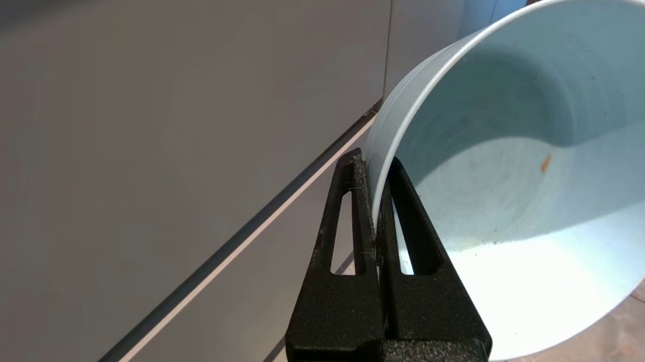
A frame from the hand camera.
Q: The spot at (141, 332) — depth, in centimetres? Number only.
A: 33.8
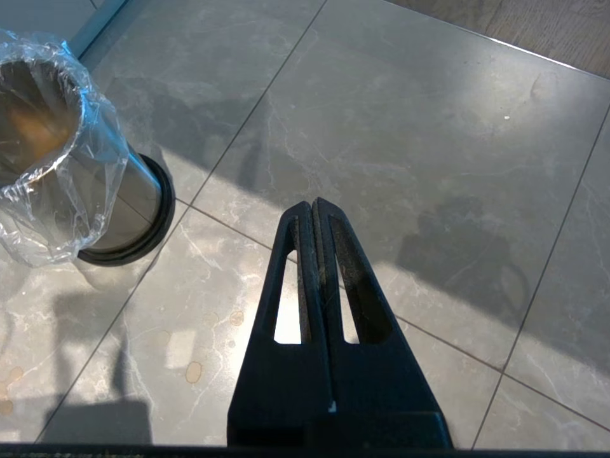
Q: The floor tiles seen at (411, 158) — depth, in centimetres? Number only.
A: 77.0
